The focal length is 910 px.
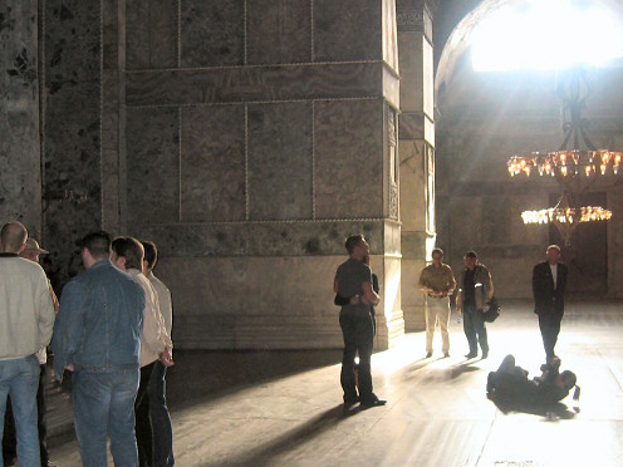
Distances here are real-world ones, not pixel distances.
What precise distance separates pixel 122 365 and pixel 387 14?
34.9ft

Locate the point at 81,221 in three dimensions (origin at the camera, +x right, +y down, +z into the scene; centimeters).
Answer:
(-213, -11, 865)

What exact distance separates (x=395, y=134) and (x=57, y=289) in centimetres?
757

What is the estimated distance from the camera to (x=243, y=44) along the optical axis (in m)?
14.3

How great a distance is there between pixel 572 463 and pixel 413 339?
9.75 meters

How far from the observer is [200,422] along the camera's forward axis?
7.83 m

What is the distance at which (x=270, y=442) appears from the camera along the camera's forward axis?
6.88 meters

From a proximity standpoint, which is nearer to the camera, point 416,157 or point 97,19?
point 97,19

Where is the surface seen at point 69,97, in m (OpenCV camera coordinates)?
(-2.22, -1.25, 8.66)

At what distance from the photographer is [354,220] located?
13.9 meters

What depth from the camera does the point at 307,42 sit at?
14126 mm

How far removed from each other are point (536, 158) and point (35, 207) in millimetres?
13396

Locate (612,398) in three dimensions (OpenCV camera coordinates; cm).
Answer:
(296, 162, 868)

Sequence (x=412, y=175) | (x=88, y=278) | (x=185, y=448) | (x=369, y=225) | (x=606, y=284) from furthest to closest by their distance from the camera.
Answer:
(x=606, y=284) → (x=412, y=175) → (x=369, y=225) → (x=185, y=448) → (x=88, y=278)

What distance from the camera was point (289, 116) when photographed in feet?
46.3

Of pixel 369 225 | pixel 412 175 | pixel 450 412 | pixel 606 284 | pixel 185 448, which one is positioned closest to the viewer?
pixel 185 448

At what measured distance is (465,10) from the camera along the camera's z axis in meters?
23.0

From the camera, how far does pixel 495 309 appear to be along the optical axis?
12779mm

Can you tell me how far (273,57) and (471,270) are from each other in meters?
4.55

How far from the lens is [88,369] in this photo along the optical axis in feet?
16.5

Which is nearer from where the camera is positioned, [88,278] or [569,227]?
[88,278]

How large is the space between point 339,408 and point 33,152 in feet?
12.0

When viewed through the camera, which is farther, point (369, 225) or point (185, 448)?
point (369, 225)
